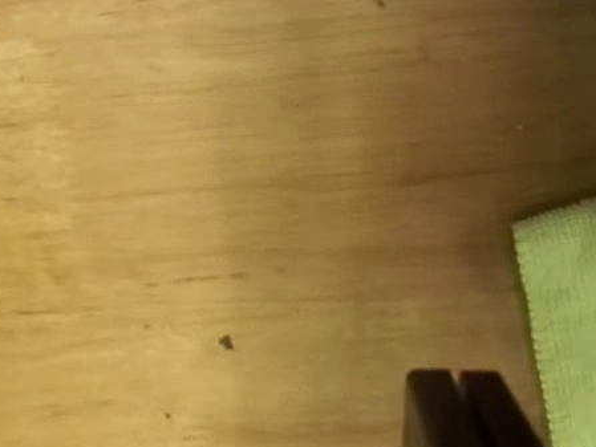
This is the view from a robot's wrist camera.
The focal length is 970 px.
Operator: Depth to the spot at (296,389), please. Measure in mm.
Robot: 264 mm.
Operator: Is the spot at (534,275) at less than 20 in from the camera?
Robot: Yep.
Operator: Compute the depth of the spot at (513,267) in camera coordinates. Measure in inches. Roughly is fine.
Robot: 10 in.
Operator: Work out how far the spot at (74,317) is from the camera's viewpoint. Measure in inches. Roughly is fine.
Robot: 10 in.
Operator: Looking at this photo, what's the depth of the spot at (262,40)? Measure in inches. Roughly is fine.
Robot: 9 in.
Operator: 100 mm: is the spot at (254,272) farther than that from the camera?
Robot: Yep.
